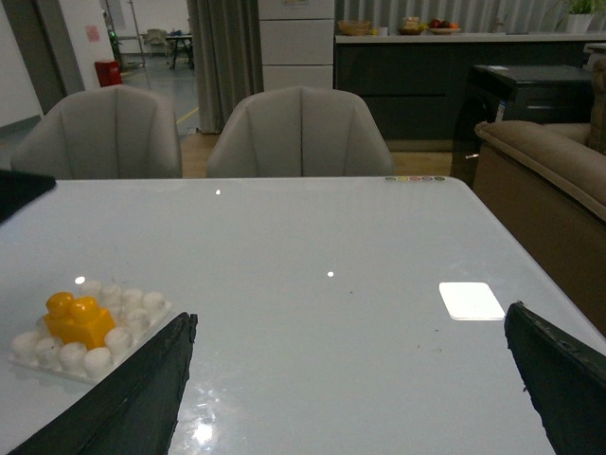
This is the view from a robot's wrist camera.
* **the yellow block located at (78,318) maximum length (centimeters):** 7.3
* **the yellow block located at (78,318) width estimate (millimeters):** 50
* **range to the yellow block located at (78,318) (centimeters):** 40.3
